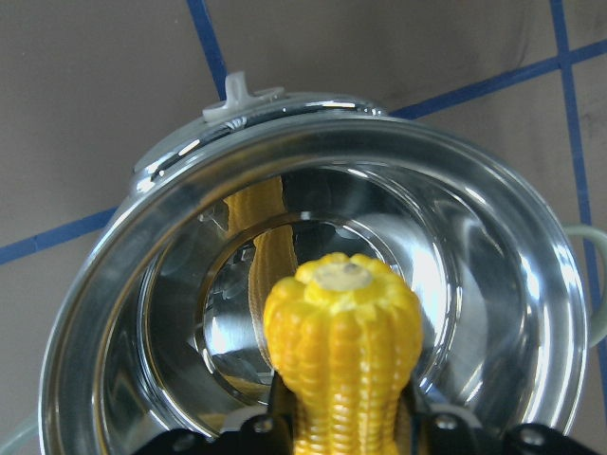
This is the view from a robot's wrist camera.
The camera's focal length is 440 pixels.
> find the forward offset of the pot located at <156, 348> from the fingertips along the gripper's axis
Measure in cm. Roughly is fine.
7
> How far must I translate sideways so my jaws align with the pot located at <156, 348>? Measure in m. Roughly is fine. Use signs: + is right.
-0.09
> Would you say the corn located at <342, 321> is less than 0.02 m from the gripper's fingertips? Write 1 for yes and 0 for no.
0
